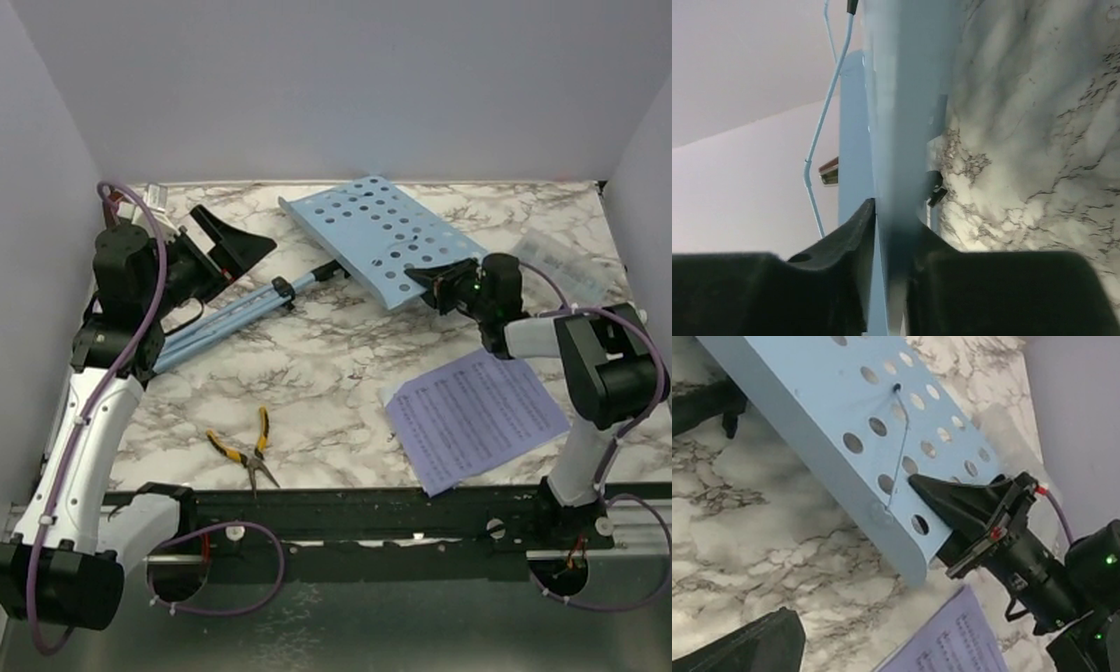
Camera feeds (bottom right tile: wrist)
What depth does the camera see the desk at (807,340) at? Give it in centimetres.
The camera is 46.5 centimetres from the desk at (807,340).

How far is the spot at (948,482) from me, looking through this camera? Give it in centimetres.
Looks like 50.0 centimetres.

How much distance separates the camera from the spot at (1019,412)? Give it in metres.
Around 0.908 metres.

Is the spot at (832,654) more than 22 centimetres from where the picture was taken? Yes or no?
Yes

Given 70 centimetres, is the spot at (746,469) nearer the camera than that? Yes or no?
Yes

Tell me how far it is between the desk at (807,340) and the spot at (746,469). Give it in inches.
Around 4.8 inches, point to point.

